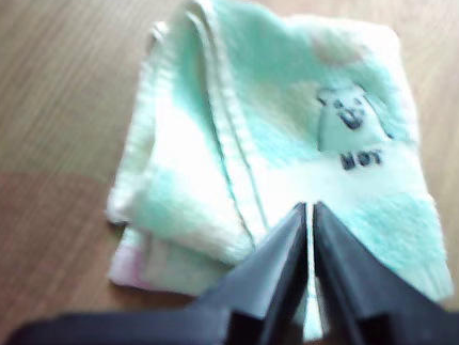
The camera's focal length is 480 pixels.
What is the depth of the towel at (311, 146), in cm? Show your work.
Actual size ≈ 12.1 cm
Endpoints: (126, 142), (418, 149)
Apparent size = √((418 − 126)² + (149 − 142)²) = 292 px
Depth = focal length × actual size ÷ apparent size = 480 × 12.1 ÷ 292 = 19.9 cm
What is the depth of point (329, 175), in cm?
19.4
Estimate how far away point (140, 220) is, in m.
0.161
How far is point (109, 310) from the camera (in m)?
0.184
